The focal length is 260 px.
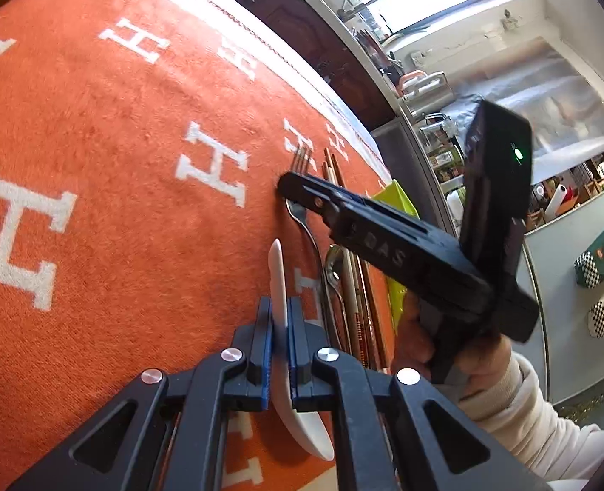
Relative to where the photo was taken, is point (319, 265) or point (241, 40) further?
point (241, 40)

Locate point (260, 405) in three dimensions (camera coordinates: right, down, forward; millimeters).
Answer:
(-12, 50, 69)

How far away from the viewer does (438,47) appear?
107.0cm

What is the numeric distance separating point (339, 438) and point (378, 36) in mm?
1683

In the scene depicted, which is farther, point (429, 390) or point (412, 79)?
point (412, 79)

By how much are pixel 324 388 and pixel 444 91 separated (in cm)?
137.2

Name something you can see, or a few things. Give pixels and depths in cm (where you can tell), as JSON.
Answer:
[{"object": "white ceramic spoon", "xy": [277, 271], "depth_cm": 11.1}, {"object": "fork", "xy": [297, 212]}, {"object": "white sleeve", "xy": [500, 389]}]

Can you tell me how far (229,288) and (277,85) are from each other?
0.222 meters

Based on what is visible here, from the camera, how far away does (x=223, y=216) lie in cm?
12.2

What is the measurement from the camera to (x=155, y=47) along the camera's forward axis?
0.111 meters

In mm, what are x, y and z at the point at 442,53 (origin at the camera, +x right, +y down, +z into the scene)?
(895, -1141, 1102)

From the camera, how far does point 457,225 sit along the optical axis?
825 mm

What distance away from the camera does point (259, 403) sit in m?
0.069

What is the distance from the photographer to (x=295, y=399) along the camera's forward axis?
0.070m

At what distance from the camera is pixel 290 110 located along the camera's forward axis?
233 mm

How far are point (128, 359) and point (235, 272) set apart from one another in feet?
0.207

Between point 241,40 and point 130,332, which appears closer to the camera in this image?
point 130,332

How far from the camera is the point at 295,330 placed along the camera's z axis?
9.7 centimetres
